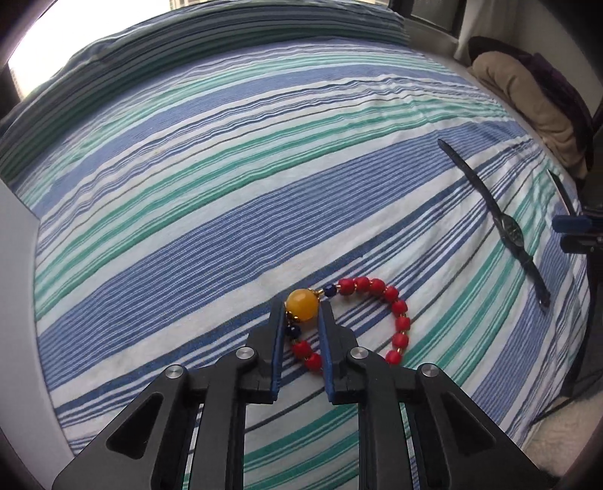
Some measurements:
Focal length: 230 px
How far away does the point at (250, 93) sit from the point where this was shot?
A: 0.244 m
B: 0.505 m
A

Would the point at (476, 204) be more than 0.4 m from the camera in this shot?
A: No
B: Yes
A

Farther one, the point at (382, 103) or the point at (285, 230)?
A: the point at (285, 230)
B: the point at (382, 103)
B

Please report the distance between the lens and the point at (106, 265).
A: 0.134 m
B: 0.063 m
A

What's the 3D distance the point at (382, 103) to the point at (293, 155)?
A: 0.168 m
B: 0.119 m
A

